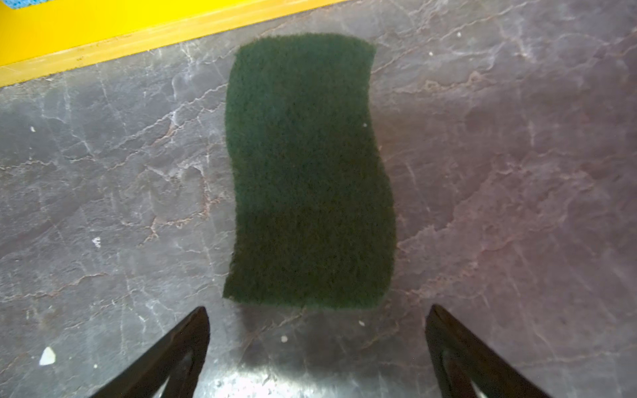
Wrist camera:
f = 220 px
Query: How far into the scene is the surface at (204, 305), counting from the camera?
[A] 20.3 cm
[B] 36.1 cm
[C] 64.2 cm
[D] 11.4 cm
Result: D
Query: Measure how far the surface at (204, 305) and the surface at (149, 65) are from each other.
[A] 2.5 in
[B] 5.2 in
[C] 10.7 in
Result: B
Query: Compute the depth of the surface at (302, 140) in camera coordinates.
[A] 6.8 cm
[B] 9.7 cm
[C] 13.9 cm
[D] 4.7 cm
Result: B
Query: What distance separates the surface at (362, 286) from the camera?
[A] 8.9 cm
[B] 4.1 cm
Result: A
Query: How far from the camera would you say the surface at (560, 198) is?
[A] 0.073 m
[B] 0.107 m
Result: B
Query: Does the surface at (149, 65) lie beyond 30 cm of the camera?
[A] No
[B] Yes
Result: A
